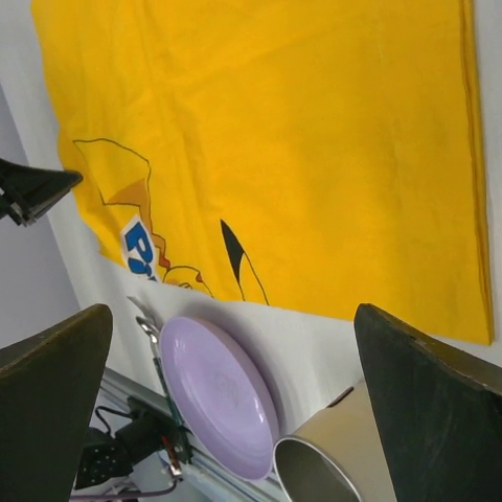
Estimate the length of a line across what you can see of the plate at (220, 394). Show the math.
Physical size ≈ 19.2 cm
Edges: (178, 317), (266, 476)
Apparent size = √((266 − 178)² + (476 − 317)²) = 182 px
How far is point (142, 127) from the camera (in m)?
0.42
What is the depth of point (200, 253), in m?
0.42
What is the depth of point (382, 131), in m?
0.23
